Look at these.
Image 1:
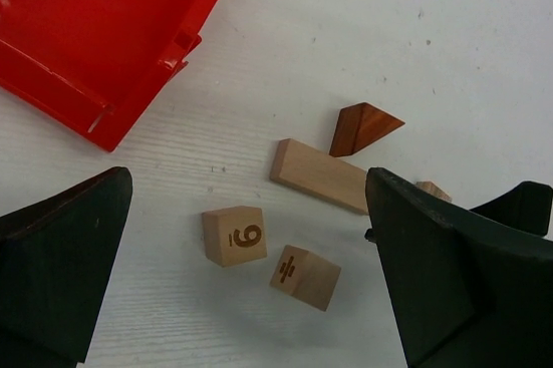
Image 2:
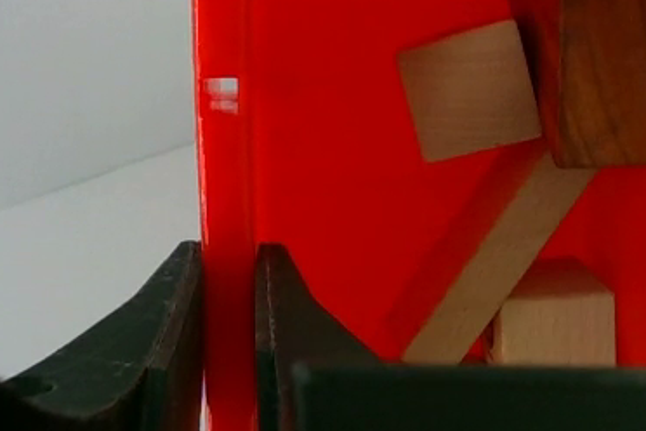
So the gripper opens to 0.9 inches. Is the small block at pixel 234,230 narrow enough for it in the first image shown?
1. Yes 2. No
2

